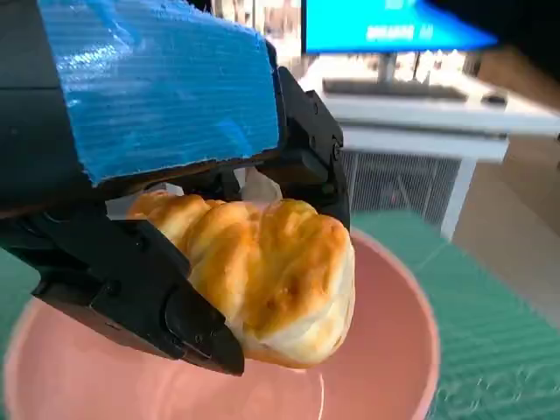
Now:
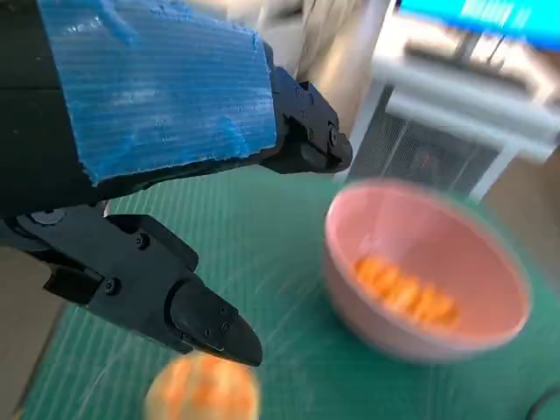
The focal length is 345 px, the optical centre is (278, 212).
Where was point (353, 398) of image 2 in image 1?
out of view
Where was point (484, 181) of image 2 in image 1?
[454, 199]
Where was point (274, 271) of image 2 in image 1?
hidden
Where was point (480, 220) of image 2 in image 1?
[431, 236]
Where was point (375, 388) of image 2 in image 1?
out of view
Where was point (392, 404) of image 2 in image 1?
out of view
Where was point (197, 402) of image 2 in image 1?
out of view
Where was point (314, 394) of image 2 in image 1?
out of view
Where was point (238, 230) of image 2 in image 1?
hidden
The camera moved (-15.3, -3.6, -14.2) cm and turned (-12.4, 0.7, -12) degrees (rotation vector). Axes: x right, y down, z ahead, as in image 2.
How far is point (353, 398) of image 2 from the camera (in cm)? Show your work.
Same point in image 1: out of view, so can't triangulate
Estimated depth ≈ 29.5 cm
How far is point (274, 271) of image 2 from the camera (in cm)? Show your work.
Same point in image 1: hidden, so can't triangulate
Estimated depth ≈ 38.3 cm
